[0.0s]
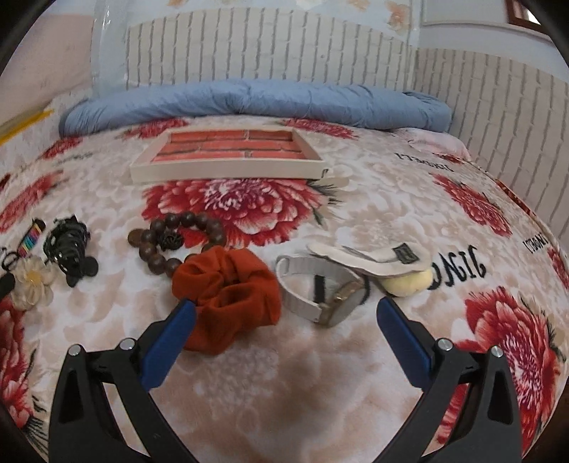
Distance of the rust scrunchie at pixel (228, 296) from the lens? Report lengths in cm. 12.6cm.
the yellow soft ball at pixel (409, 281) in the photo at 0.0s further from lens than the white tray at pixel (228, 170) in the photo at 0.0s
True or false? False.
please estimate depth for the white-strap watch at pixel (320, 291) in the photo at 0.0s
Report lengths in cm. 18.8cm.
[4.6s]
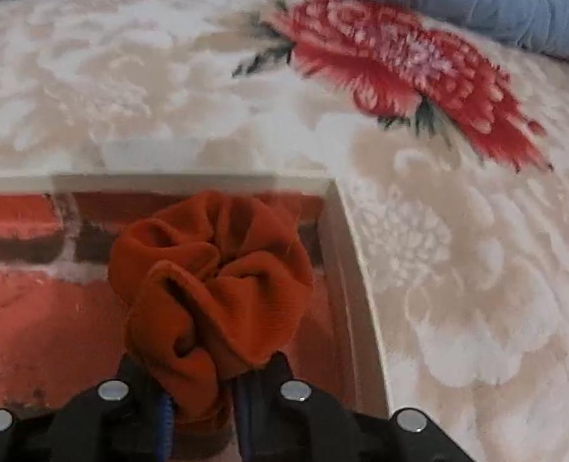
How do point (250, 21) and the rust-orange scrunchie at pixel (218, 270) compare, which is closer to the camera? The rust-orange scrunchie at pixel (218, 270).
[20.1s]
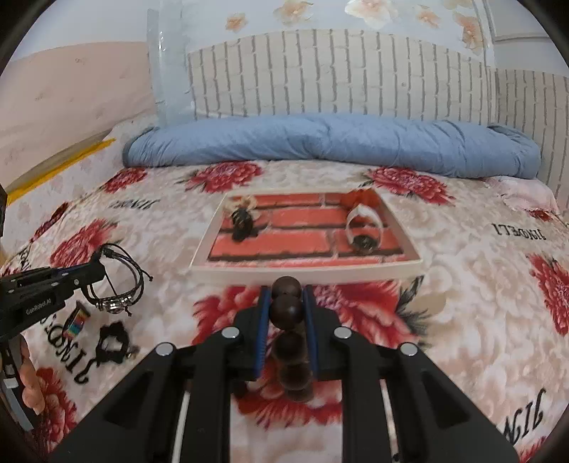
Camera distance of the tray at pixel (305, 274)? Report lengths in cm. 27.5cm.
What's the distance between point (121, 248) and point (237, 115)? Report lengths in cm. 99.9cm.
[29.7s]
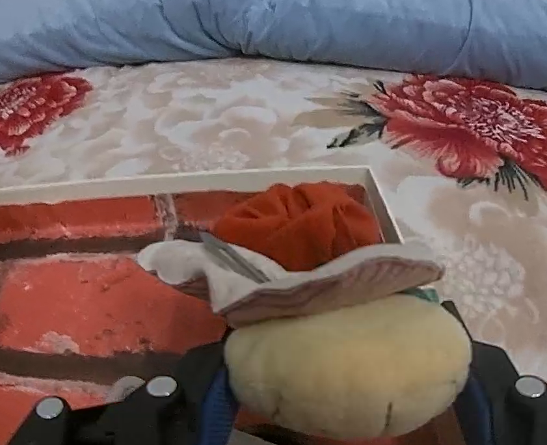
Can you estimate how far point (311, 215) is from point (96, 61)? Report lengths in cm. 50.0cm.
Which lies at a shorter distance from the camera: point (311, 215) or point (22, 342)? Point (311, 215).
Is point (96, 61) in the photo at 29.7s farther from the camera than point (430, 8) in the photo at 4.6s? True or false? True.
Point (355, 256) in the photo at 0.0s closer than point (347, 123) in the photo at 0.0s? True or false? True.
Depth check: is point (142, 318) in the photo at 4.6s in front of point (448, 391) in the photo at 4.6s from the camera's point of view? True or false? True.
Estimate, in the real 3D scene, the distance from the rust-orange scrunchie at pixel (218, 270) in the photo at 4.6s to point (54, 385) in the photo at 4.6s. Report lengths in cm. 8.8cm.
